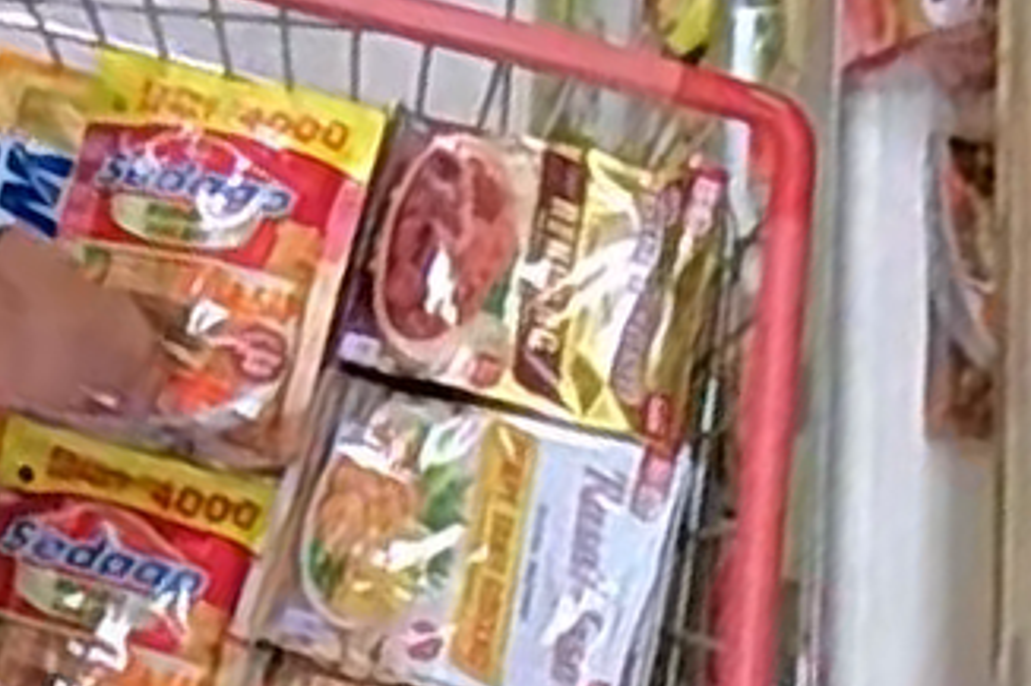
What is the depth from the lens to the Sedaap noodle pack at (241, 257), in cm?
73.1
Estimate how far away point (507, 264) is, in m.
0.701
